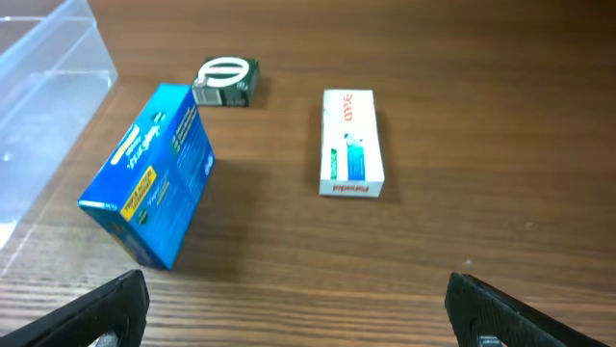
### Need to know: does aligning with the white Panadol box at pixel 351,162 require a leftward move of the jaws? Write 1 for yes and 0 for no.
0

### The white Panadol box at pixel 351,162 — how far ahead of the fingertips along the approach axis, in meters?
0.166

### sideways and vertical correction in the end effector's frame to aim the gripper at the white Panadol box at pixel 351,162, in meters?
right 0.037; down 0.028

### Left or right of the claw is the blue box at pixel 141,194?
left

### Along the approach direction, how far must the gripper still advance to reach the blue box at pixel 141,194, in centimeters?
8.9

